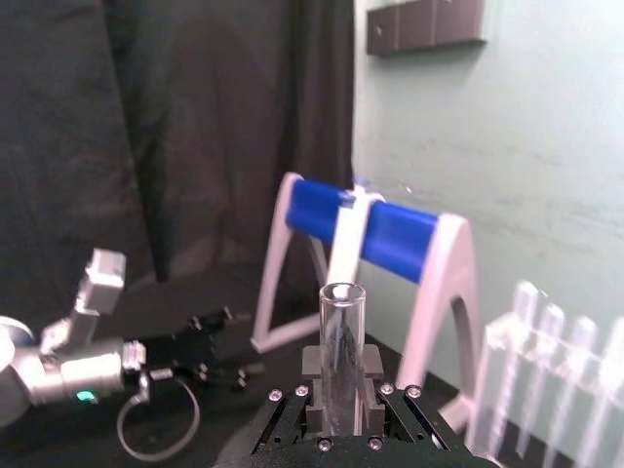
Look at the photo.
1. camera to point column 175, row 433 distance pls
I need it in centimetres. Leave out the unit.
45.9
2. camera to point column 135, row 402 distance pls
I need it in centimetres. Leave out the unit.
38.9
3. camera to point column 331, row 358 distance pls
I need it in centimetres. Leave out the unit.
13.8
